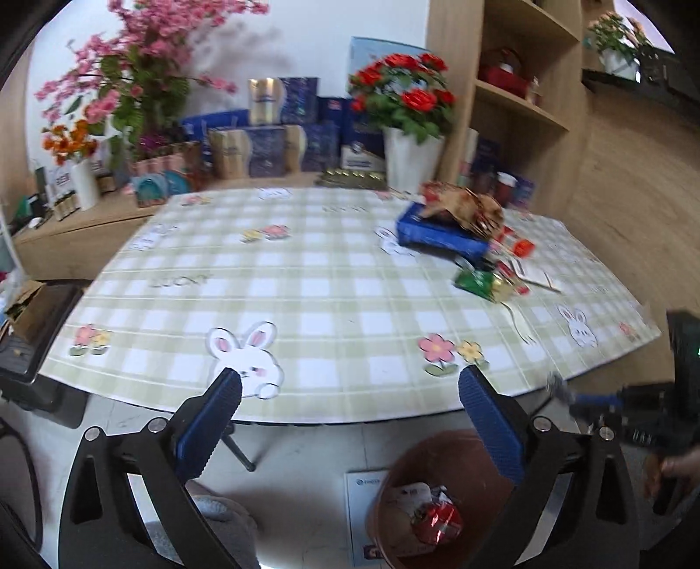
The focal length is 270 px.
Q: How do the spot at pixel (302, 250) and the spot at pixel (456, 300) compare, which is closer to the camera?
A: spot at pixel (456, 300)
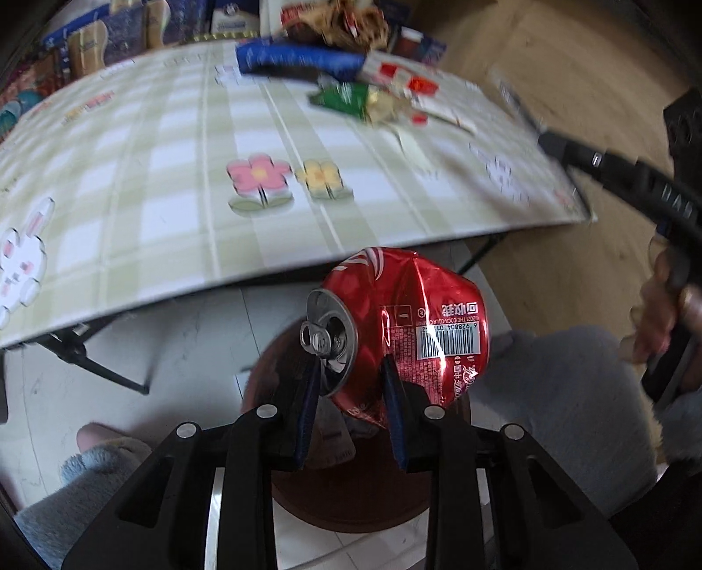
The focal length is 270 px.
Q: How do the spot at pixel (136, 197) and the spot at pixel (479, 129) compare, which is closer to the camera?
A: spot at pixel (136, 197)
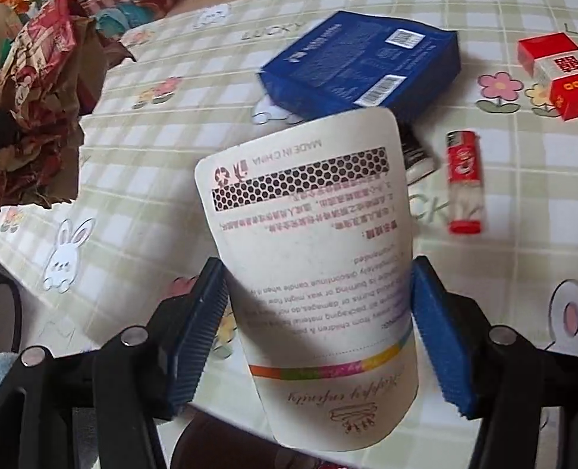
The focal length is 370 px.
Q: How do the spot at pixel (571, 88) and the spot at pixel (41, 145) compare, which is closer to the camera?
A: spot at pixel (41, 145)
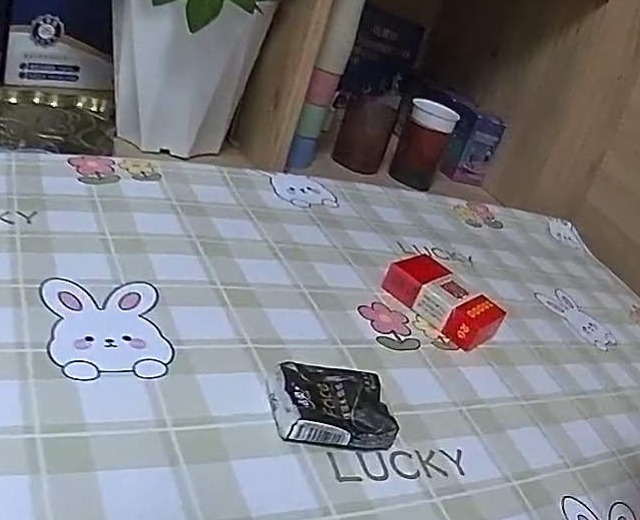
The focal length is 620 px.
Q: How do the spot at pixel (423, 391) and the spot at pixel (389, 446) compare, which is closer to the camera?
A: spot at pixel (389, 446)
